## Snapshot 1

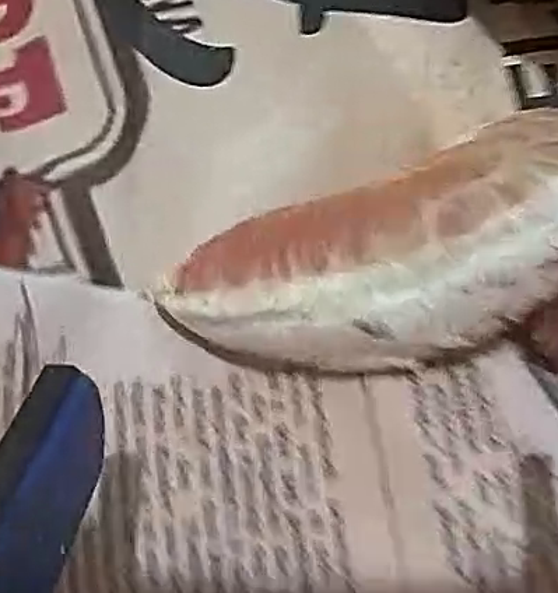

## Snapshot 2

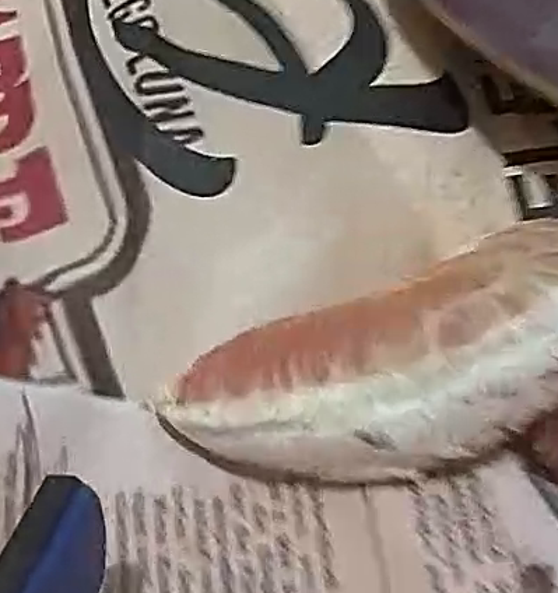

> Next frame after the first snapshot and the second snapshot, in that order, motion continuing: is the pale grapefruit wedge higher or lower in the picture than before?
lower
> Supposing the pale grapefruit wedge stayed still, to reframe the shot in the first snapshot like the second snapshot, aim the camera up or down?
up
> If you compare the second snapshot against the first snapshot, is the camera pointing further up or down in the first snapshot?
down
